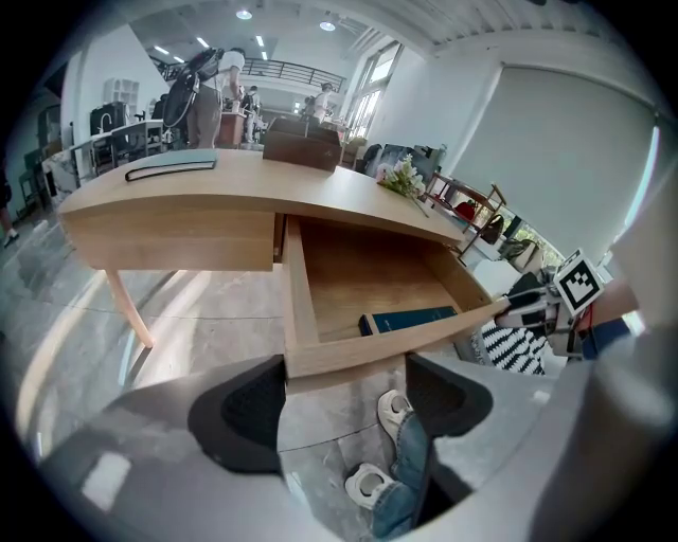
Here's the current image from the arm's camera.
Not the pixel distance, the real one: how far is the point at (426, 272) from the point at (245, 213)?
Options: 0.356 meters | 0.208 meters
0.356 meters
In this image, which is closer: the point at (246, 341) or the point at (426, 272)?
Options: the point at (426, 272) | the point at (246, 341)
the point at (426, 272)
What's the distance to the point at (442, 221) from the camera position?
Options: 0.366 meters | 0.225 meters
0.366 meters
Answer this for the image: the point at (303, 136) closer to the camera than the point at (465, 166)?
Options: No | Yes
Yes
